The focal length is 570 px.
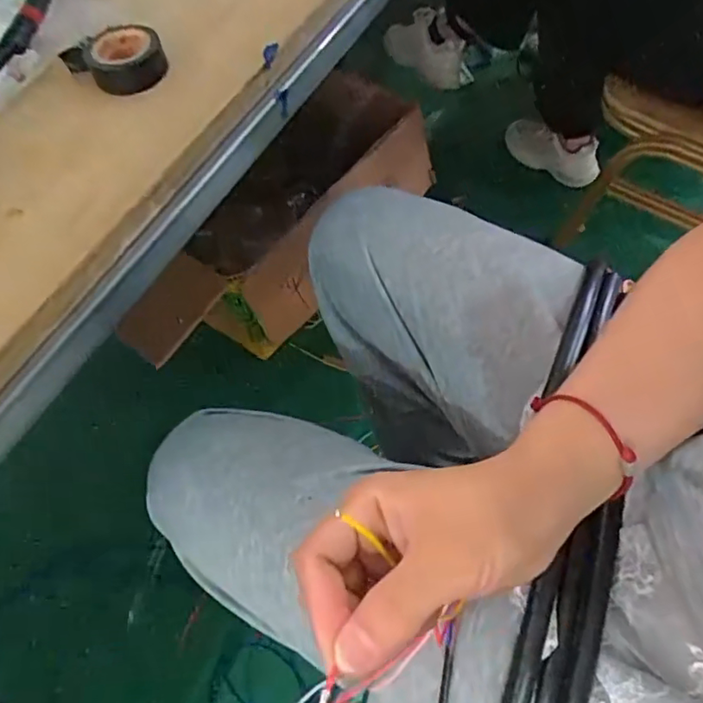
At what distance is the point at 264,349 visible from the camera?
1.044 m

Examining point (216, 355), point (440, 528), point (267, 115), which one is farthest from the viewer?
point (216, 355)

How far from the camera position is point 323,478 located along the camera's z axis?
374mm

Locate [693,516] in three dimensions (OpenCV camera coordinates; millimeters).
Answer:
(160, 78, 265)

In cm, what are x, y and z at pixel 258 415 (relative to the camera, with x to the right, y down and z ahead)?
(-7.3, 5.1, 44.7)

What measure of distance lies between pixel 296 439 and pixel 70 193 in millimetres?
221

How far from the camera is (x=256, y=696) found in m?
0.822

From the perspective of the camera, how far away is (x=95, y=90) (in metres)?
0.358

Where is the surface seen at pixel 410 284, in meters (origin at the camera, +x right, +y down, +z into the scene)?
(0.049, -0.055, 0.466)

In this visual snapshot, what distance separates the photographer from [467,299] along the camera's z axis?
17.53 inches

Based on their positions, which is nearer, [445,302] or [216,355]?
[445,302]

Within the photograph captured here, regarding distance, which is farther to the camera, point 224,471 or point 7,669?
point 7,669

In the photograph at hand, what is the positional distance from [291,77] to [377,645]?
1.126ft

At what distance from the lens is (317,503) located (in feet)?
1.202

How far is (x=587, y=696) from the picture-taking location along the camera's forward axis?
30.7cm

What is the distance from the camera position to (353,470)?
0.383m

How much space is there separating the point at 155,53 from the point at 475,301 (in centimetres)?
27.6

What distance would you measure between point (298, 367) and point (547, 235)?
613mm

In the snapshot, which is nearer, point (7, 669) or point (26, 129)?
point (26, 129)

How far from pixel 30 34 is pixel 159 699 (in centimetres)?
78.4

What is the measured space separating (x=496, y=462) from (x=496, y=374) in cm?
20.5

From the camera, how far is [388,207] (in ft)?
1.635

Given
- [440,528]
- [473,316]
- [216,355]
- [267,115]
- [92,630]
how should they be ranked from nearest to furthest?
[440,528] → [267,115] → [473,316] → [92,630] → [216,355]
